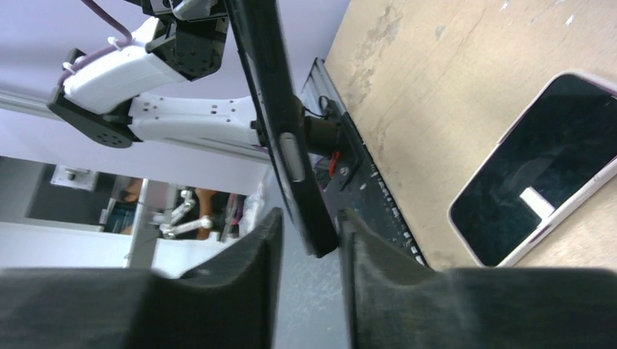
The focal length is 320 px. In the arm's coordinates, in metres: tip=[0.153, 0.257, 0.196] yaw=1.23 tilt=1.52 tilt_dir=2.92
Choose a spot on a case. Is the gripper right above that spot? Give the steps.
Case: pixel (276, 123)
Where the gripper would land: (562, 256)
Offset right in the picture ~ 0.042 m, ignoring height (the point only appears left of the landing spot because of the viewpoint)
Offset up in the picture ~ 0.010 m
Picture right, in the arm's axes = (cos(yaw), sin(yaw)) = (cos(1.23), sin(1.23)) = (0.334, 0.942)
Picture up, in the arm's axes = (-sin(yaw), cos(yaw)) = (-0.942, 0.334)
Move = offset right * picture right + offset up * picture up = 0.042 * (0.334, 0.942) + 0.010 * (-0.942, 0.334) = (0.005, 0.043) m
Goal = tip + move = (0.153, 0.257) + (0.005, 0.043) = (0.158, 0.300) m
Length of the move = sqrt(0.005**2 + 0.043**2) = 0.043 m
Lined up (within 0.02 m)? 0.043 >= 0.02, so no
